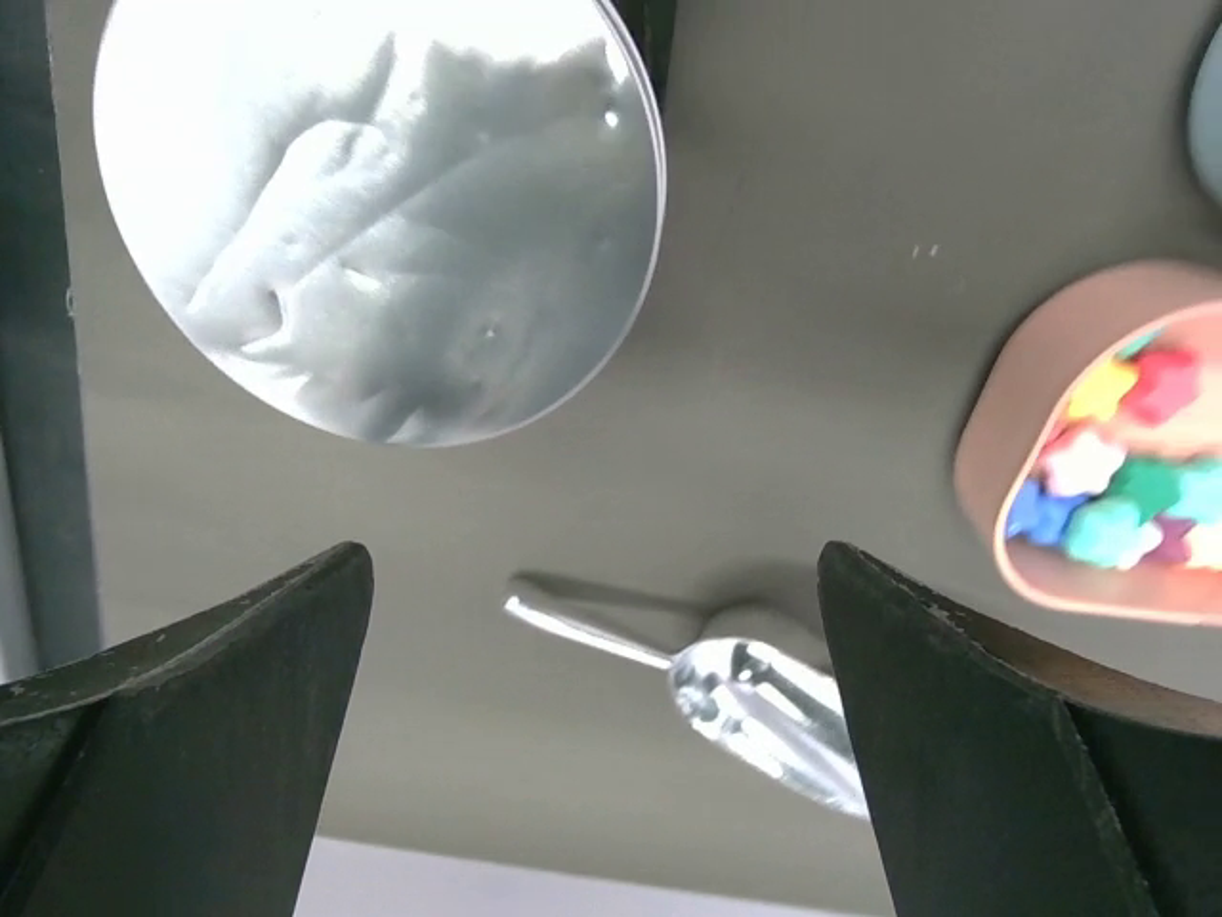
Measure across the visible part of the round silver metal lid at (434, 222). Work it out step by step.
Physical size ~ 8.1 cm
Opposite edges: (117, 222), (659, 222)
Apparent size = 659 - 117 = 542 px
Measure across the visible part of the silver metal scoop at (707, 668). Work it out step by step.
Physical size ~ 4.6 cm
Opposite edges: (681, 713), (745, 606)
Apparent size = sqrt((745 - 681)**2 + (713 - 606)**2) = 125 px
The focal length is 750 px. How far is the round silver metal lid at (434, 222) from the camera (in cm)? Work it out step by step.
Distance from the camera = focal length * physical size / apparent size = 750 * 8.1 / 542 = 11.2 cm
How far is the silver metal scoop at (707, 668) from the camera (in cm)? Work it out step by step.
Distance from the camera = focal length * physical size / apparent size = 750 * 4.6 / 125 = 27.6 cm
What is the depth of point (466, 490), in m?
0.26
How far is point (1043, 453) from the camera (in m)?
0.24
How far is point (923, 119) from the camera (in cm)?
19.8
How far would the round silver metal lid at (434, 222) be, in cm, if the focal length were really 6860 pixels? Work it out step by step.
Distance from the camera = focal length * physical size / apparent size = 6860 * 8.1 / 542 = 102.5 cm
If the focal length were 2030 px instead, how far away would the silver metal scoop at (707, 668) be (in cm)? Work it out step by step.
Distance from the camera = focal length * physical size / apparent size = 2030 * 4.6 / 125 = 74.7 cm
